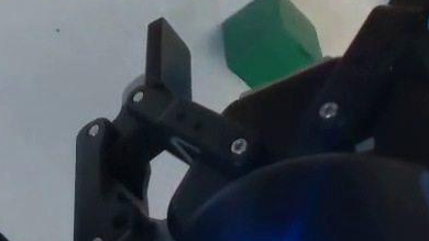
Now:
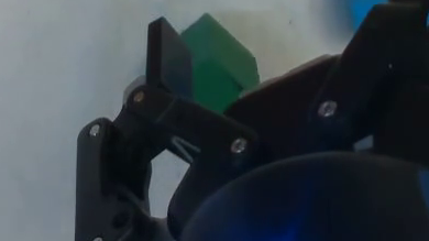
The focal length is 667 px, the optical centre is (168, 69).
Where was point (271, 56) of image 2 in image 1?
[330, 25]
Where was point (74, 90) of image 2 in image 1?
[144, 55]
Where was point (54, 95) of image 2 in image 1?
[125, 59]
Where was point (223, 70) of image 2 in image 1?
[296, 42]
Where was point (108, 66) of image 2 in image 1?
[178, 33]
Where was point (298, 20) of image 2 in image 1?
out of view
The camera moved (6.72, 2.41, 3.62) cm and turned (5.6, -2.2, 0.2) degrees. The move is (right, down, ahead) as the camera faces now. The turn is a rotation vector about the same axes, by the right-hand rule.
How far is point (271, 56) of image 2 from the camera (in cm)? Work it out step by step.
Same point in image 1: (330, 25)
Lens distortion: small
Corrected for the turn = (330, 25) rotated by (-5.6, 2.2, -0.2) degrees = (357, 90)
Shift in x = 357 - 271 = 86 px
Pixels from centre = 357 - 168 = 189 px
Depth = (focal length × move right - pixels from centre × move ahead) / shift = (667 × 6.72 - 189 × 3.62) / 86 = (4482.24 - 684.18) / 86 = 3798.06 / 86 = 44.2 cm
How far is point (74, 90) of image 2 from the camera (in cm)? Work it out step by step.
Same point in image 1: (144, 55)
Lens distortion: small
Corrected for the turn = (144, 55) rotated by (-5.6, 2.2, -0.2) degrees = (170, 120)
Shift in x = 170 - 74 = 96 px
Pixels from centre = 170 - 168 = 2 px
Depth = (focal length × move right - pixels from centre × move ahead) / shift = (667 × 6.72 - 2 × 3.62) / 96 = (4482.24 - 7.24) / 96 = 4475 / 96 = 46.6 cm
